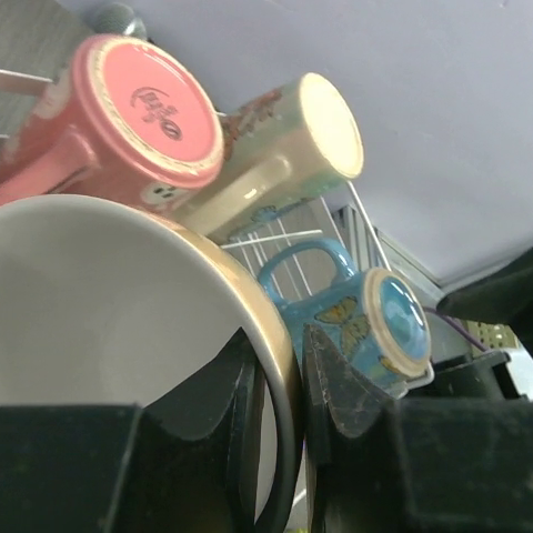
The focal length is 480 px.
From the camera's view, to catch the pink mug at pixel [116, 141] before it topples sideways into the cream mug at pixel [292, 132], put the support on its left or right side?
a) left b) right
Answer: b) right
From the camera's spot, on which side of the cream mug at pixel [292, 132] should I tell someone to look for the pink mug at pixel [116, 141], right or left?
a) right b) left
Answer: b) left
